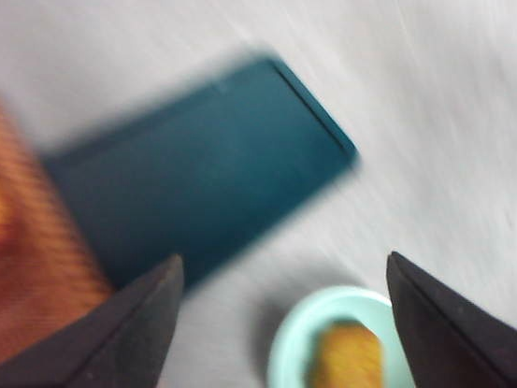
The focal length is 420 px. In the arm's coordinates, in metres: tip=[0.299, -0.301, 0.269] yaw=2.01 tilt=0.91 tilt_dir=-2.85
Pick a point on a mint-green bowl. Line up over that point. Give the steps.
Mint-green bowl: at (290, 355)
Going straight down, the gripper lands at: (231, 363)
Error right in the picture ~ 0.046 m
Error up in the picture ~ 0.007 m
Picture right, in the arm's axes = (cos(yaw), sin(yaw)) = (cos(2.01), sin(2.01)) = (-0.425, 0.905)
Picture up, in the arm's axes = (-sin(yaw), cos(yaw)) = (-0.905, -0.425)
Move = error right * picture right + error up * picture up = 0.046 * (-0.425, 0.905) + 0.007 * (-0.905, -0.425) = (-0.026, 0.039) m
Goal = tip + move = (0.299, -0.301) + (-0.026, 0.039) = (0.273, -0.262) m
Distance to move = sqrt((-0.026)**2 + 0.039**2) = 0.047 m
Lined up to begin with (within 0.02 m)? 0.047 >= 0.02, so no
